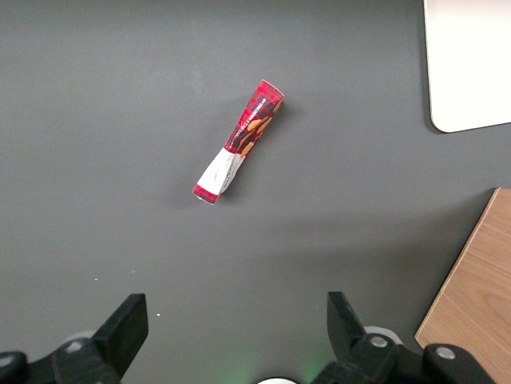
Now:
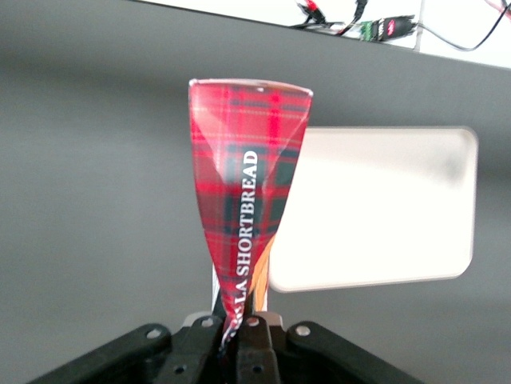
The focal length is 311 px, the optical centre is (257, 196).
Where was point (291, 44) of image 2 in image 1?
out of view
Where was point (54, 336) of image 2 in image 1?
[261, 186]
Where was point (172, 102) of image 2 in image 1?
out of view
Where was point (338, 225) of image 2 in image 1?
[499, 63]
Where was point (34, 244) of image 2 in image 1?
[240, 111]
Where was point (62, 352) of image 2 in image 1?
[268, 199]
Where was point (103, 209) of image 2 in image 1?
[289, 75]
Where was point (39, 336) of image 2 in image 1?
[250, 187]
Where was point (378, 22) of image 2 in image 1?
out of view
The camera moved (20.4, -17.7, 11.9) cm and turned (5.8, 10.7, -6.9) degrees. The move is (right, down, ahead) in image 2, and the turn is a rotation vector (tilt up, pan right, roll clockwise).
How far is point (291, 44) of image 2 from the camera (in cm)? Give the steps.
Same point in image 1: out of view, so can't triangulate
Depth ≈ 48.2 cm
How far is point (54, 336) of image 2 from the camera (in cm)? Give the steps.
Same point in image 1: (261, 186)
Lens distortion: small
Without the rotation = (261, 186) rotated by (-5.8, -10.7, 6.9) degrees = (202, 215)
Parallax in x = 202 − 54 = 148 px
Pixels from centre = 202 − 257 = -55 px
Depth = (focal length × move right − pixels from centre × move ahead) / parallax = (311 × 20.4 − (-55) × 11.9) / 148 = (6344.4 − (-654.5)) / 148 = 6998.9 / 148 = 47.3 cm
